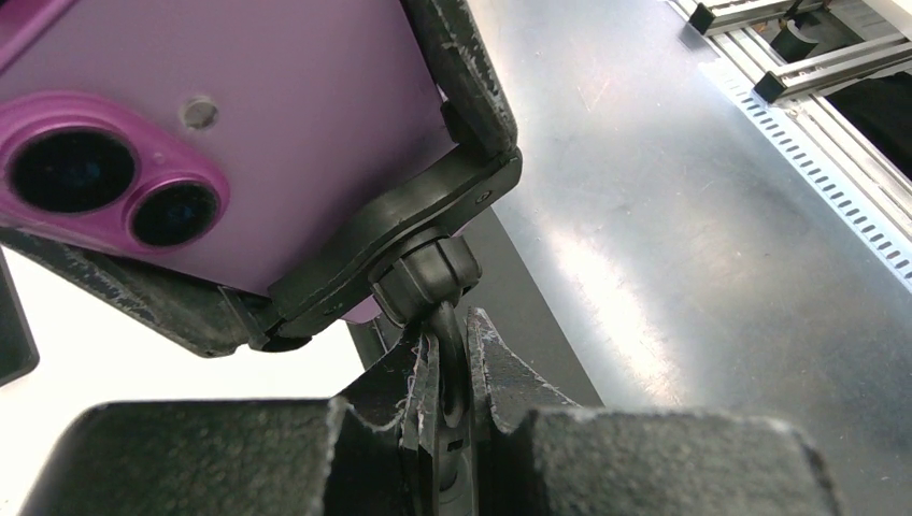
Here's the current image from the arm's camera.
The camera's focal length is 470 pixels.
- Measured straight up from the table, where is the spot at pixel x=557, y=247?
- It's 0.000 meters up.
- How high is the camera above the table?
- It's 0.330 meters up.
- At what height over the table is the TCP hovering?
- I'd estimate 0.191 meters.
